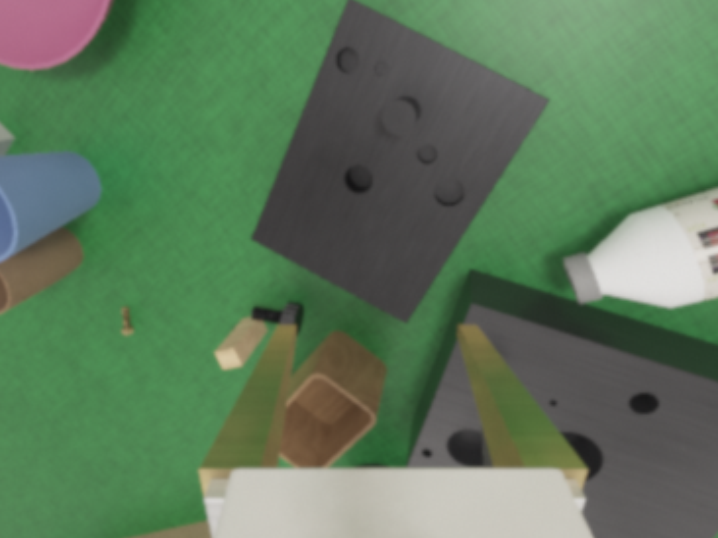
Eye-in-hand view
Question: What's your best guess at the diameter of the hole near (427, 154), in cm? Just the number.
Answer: 1.3

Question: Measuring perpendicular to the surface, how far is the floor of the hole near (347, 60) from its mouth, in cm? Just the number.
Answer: 1.0

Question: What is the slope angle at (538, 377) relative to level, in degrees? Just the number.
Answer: 0

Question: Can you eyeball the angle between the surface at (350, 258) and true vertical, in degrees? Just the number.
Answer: 90

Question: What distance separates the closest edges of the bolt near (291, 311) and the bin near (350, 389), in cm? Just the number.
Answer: 2.1

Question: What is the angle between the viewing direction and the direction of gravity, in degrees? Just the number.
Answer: 28

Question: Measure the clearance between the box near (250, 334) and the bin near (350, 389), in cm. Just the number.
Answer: 4.4

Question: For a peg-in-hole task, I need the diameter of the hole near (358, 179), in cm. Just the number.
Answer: 2.0

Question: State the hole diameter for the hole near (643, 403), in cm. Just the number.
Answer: 1.7

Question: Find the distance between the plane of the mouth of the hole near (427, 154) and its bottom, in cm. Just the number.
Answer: 0.9

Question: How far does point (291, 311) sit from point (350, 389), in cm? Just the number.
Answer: 7.6

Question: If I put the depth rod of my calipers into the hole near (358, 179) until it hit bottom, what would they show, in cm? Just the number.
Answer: 1.8

